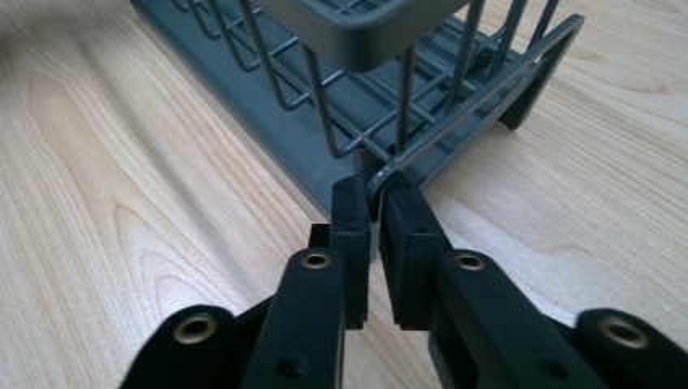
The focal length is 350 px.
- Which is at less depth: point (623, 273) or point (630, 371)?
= point (630, 371)
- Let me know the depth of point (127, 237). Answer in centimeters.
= 15.5
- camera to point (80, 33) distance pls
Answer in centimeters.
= 23.0
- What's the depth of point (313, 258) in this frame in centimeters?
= 7.1
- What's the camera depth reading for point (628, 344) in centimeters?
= 5.4
